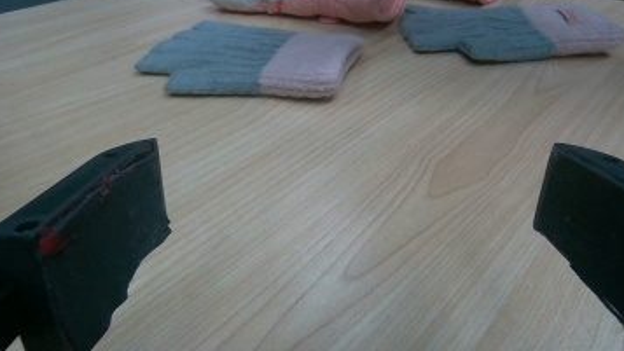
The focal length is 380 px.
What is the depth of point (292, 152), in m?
0.204
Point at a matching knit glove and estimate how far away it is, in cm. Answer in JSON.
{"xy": [222, 58], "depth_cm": 27.4}
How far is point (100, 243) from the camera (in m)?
0.067
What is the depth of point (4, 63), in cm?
30.4
